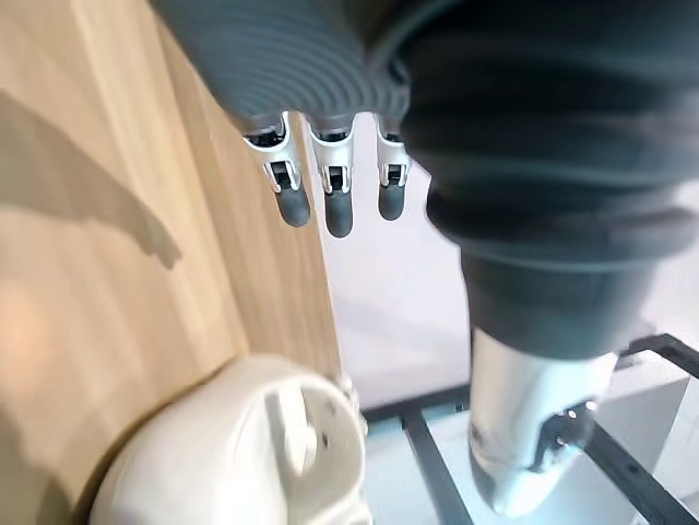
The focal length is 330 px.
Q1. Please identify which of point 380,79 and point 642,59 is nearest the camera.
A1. Point 642,59 is in front.

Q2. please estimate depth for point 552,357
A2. It's roughly 2.3 inches from the lens.

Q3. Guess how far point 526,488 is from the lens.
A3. 3.0 inches, roughly.

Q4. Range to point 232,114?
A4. 3.3 inches.

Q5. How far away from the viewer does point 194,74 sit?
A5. 7.3 inches or so.

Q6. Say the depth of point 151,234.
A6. Point 151,234 sits about 5.0 inches away.

